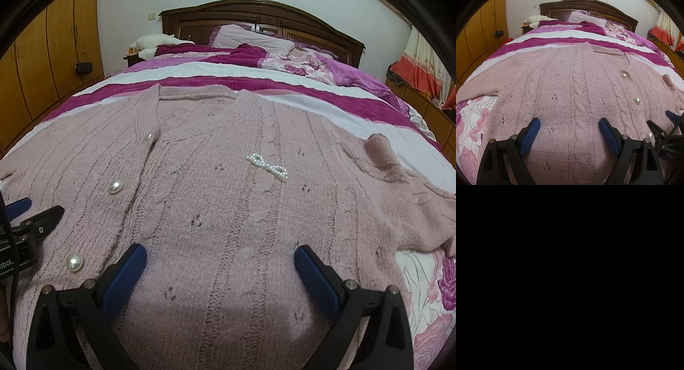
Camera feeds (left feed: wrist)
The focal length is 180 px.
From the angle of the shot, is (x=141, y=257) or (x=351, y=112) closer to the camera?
(x=141, y=257)

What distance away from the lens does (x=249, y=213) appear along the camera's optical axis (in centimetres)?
11.5

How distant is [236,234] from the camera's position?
0.342 ft

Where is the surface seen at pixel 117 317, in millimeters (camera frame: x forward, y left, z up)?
(61, 58, -70)

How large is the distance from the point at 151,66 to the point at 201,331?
958 millimetres

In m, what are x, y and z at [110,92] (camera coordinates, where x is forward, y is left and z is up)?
(0.344, 0.299, 0.246)

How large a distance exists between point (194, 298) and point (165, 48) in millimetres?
1694

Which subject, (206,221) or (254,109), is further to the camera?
(254,109)

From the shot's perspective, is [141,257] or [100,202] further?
[100,202]

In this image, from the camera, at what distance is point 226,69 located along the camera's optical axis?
1.537 ft

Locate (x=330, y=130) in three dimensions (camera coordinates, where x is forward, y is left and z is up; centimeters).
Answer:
(19.9, -13.4, 7.4)

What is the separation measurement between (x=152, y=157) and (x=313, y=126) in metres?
0.194

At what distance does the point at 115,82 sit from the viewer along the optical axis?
0.476 meters

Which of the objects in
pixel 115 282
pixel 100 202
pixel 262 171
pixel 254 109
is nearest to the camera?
pixel 115 282

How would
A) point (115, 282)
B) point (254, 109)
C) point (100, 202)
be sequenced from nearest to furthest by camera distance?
point (115, 282), point (100, 202), point (254, 109)

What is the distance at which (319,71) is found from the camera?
522mm

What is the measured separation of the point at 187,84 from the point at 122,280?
14.39 inches

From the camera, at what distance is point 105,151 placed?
15.5cm

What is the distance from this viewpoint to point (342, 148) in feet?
0.591

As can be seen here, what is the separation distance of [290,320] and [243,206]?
0.078m

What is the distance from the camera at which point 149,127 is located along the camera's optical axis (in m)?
0.187

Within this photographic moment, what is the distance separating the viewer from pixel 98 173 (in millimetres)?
130

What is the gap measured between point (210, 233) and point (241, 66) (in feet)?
1.909
